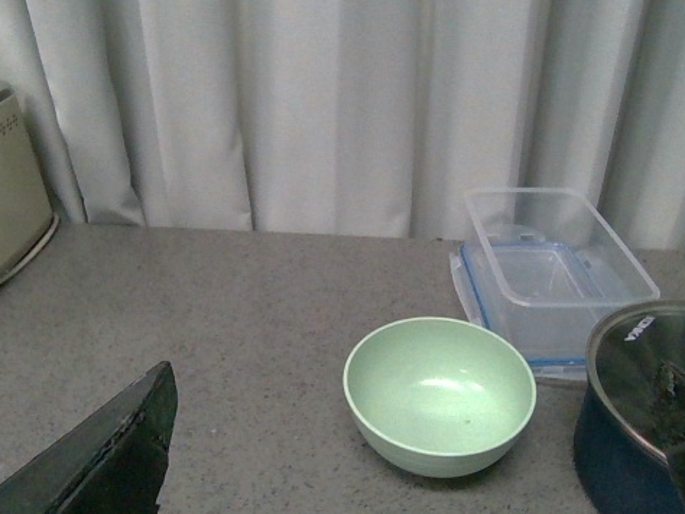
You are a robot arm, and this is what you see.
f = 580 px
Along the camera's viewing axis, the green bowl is 449 millimeters out.
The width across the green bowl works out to 130 millimeters.
